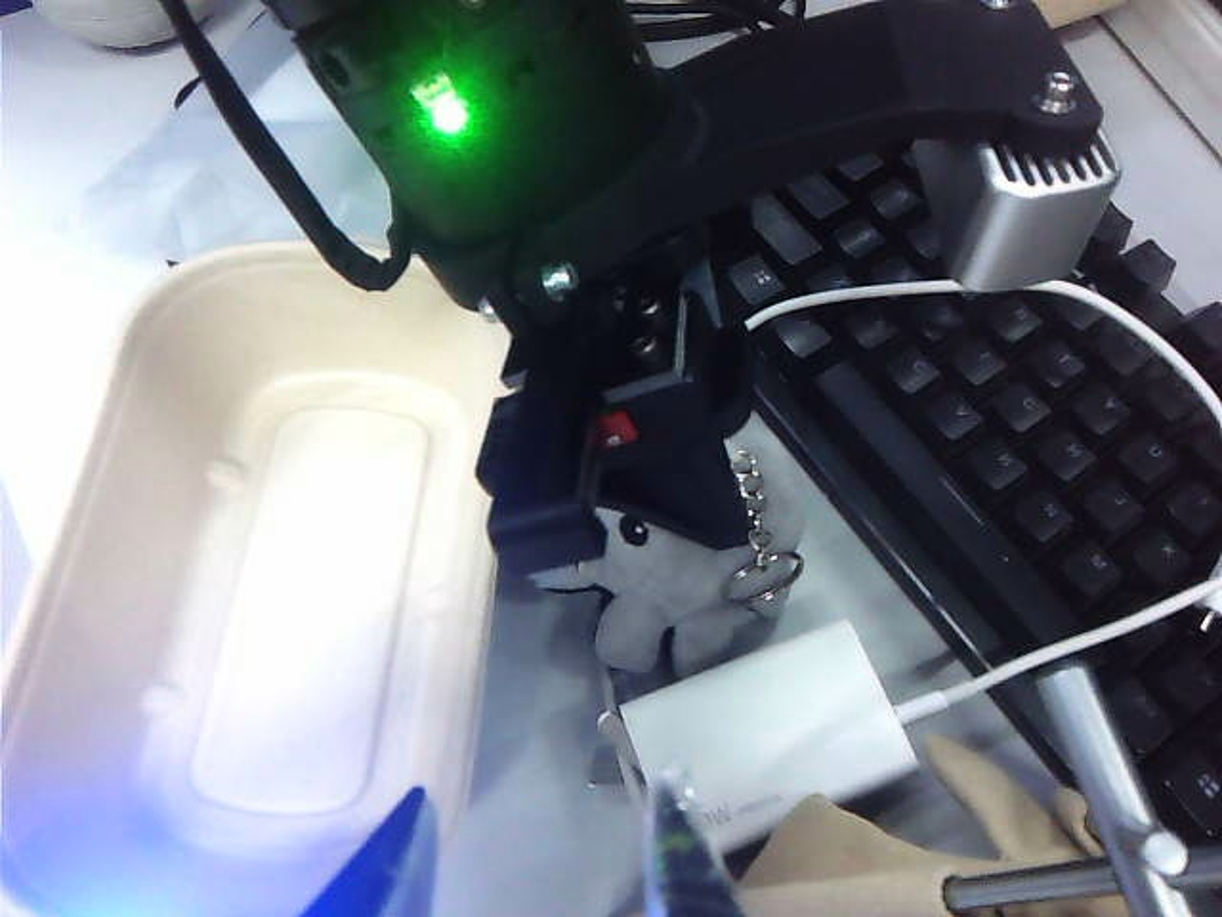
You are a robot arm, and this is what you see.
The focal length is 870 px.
Question: What distance separates the white power adapter seen at (764, 736) from the paper lunch box seen at (136, 631)? I need it in inches. Return JSON.
Answer: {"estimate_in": 6.9}

Question: Based on this photo, what's the distance between the fluffy octopus seen at (674, 583) and the black keyboard seen at (993, 442)? I need it in inches. Return JSON.
Answer: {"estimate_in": 4.3}

Question: I'd like the distance from the camera to the paper lunch box. I need it in inches. Return JSON.
Answer: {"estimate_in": 9.7}

Question: Checking: how far is the fluffy octopus from my camera right now? I need it in inches. Return JSON.
Answer: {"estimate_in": 9.3}

Question: Okay, and how long is the white power adapter? I need it in inches. Return JSON.
Answer: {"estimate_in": 2.2}

